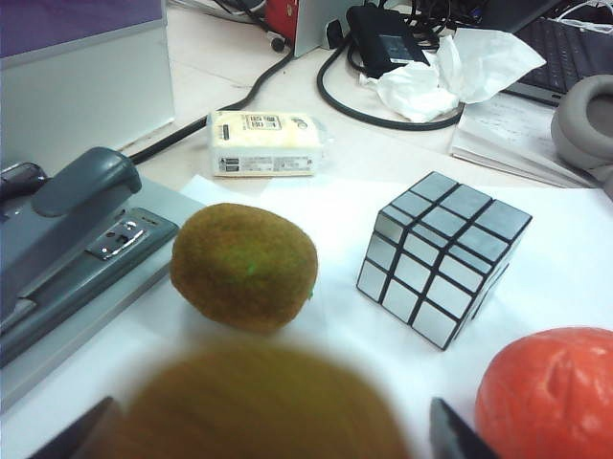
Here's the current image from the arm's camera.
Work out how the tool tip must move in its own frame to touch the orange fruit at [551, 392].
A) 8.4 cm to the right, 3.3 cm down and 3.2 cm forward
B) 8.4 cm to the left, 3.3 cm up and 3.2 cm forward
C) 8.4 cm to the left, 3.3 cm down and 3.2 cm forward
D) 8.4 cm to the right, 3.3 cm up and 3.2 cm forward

A

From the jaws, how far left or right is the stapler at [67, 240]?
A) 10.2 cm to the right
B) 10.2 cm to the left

B

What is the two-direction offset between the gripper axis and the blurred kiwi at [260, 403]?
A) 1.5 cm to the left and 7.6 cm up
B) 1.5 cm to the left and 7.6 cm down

B

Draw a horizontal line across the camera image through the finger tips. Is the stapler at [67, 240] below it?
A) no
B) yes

A

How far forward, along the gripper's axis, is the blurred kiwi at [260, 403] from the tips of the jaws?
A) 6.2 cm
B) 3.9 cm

A

